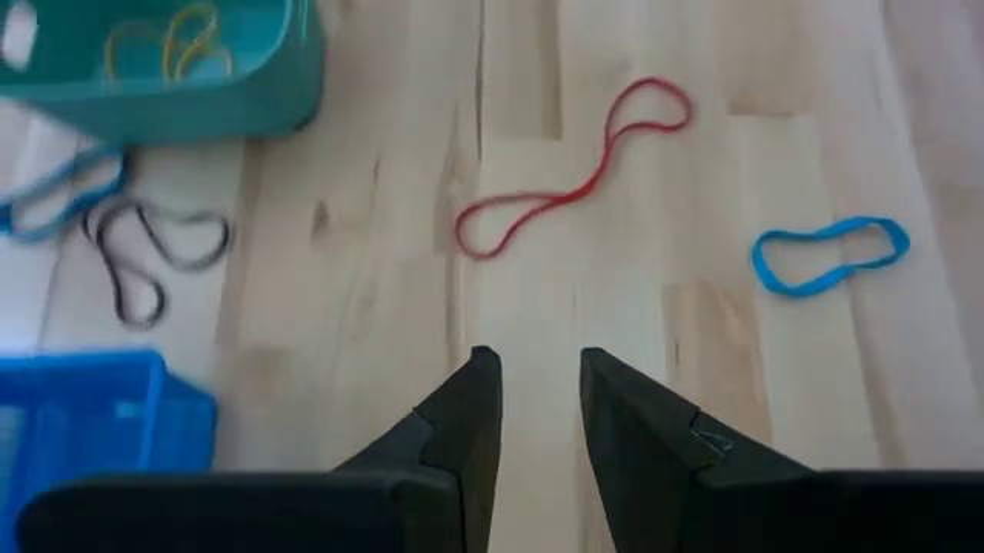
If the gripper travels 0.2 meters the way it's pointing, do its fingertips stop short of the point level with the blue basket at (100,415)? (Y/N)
N
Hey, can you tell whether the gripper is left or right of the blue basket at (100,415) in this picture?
right
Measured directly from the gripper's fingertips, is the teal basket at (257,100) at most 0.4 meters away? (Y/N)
Y
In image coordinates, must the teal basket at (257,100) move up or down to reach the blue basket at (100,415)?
down
